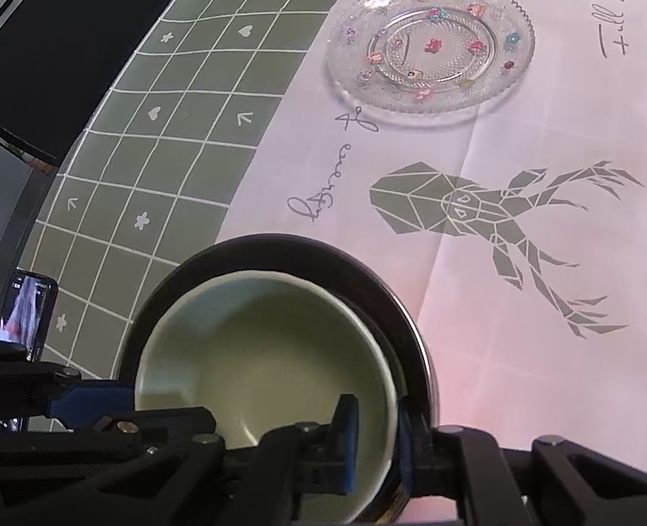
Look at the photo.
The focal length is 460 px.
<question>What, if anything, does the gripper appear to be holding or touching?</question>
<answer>The gripper's jaws are positioned over the rim of the pale green bowl, though it is unclear whether they are touching it.</answer>
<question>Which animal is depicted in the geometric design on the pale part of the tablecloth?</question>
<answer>A deer with antlers.</answer>
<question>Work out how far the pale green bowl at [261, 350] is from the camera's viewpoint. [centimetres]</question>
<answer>approx. 16.7 centimeters</answer>
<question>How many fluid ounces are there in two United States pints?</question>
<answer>Two United States pints equal 32 United States fluid ounces.</answer>
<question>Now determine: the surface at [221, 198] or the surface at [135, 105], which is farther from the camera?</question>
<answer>the surface at [135, 105]</answer>
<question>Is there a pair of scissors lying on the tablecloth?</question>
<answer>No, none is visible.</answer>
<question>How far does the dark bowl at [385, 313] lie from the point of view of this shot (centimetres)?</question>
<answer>approx. 14.1 centimeters</answer>
